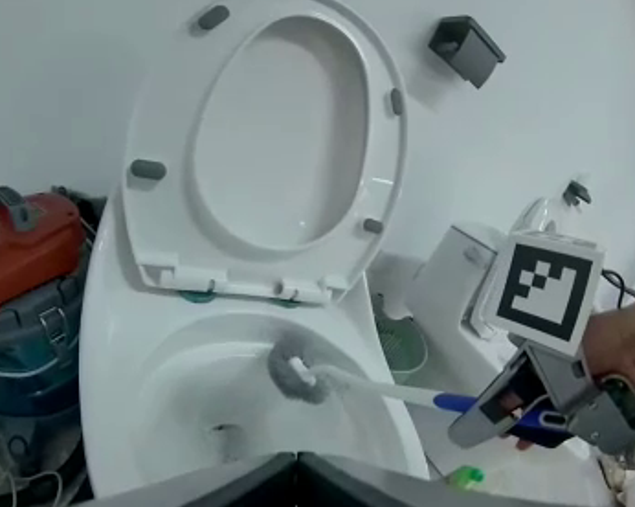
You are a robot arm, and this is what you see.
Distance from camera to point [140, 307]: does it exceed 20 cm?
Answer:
Yes
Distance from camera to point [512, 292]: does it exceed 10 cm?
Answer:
Yes
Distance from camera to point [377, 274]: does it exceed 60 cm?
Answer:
Yes
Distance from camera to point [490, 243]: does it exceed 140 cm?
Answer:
No
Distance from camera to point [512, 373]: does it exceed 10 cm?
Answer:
Yes
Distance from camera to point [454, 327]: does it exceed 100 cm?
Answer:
No
